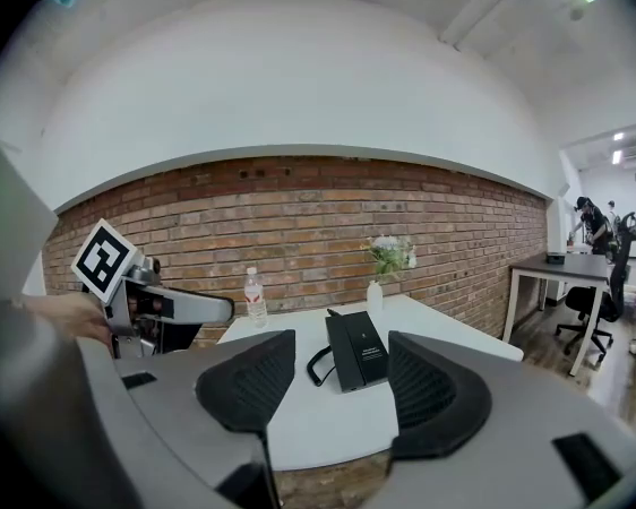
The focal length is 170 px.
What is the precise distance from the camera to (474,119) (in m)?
0.673

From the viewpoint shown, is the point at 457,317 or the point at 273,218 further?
the point at 457,317

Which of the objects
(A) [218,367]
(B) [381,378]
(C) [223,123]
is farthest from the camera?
(C) [223,123]

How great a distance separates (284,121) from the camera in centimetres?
56.9

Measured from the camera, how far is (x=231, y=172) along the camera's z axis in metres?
0.701

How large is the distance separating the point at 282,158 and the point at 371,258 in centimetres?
63.1

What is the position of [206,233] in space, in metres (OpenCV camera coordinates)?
(-0.505, -0.091, 0.708)

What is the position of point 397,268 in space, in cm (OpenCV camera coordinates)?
(30.0, 5.5, 60.2)

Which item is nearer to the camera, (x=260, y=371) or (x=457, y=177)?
(x=260, y=371)

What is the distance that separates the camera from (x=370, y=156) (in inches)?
27.78

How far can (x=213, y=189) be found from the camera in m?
0.699

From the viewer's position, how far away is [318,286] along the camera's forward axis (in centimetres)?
77.2

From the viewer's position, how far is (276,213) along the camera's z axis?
73.6 centimetres

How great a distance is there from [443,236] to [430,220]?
0.136 meters

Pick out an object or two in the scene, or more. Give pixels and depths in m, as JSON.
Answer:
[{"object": "telephone", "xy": [358, 348], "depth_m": 0.358}]

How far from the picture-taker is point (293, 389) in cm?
32.2

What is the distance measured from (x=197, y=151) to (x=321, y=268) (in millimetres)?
717

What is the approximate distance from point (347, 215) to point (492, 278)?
4.126 ft
